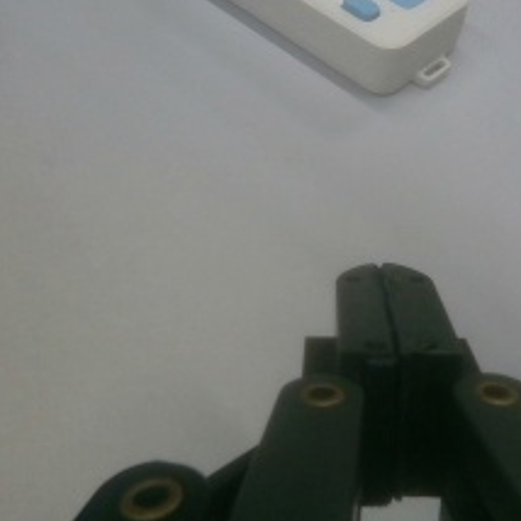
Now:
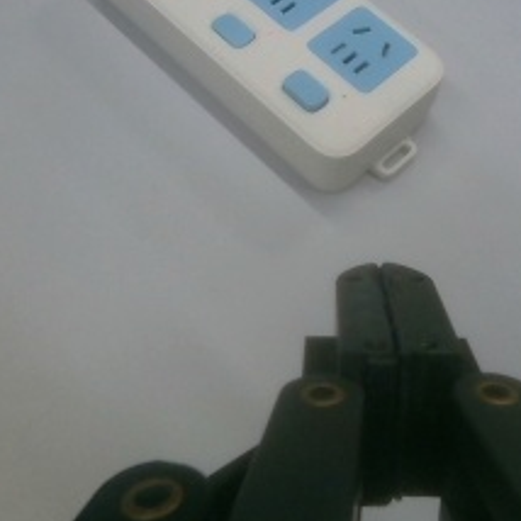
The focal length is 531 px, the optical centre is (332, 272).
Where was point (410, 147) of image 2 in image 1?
[445, 63]
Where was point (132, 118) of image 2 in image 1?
[213, 48]
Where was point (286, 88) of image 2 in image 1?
[345, 6]
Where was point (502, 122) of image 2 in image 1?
[519, 52]
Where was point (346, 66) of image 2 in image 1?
out of view
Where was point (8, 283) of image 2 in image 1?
[115, 156]
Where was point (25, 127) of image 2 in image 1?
[126, 54]
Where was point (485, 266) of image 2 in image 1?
[518, 147]
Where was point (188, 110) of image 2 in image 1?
[259, 43]
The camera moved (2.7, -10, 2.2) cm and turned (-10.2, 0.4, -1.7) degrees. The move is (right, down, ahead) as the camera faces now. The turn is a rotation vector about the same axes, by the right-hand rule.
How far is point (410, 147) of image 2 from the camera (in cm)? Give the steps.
Match in image 1: (445, 63)
Lens distortion: small
With the camera's turn undone = (445, 63) rotated by (10.2, -0.4, 1.7) degrees = (460, -51)
Shift in y = -51 - 147 = -198 px
Pixels from centre = -51 - 272 = -323 px
Depth = (focal length * move down - pixels from centre * move ahead) / shift = (531 * (-10) - (-323) * 2.2) / (-198) = (-5310 - (-710.6)) / (-198) = -4599.4 / (-198) = 23.2 cm
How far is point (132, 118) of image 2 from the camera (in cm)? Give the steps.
Match in image 1: (213, 48)
Lens distortion: small
With the camera's turn undone = (213, 48) rotated by (10.2, -0.4, 1.7) degrees = (206, -78)
Shift in y = -78 - 118 = -196 px
Pixels from centre = -78 - 272 = -350 px
Depth = (focal length * move down - pixels from centre * move ahead) / shift = (531 * (-10) - (-350) * 2.2) / (-196) = (-5310 - (-770)) / (-196) = -4540 / (-196) = 23.2 cm
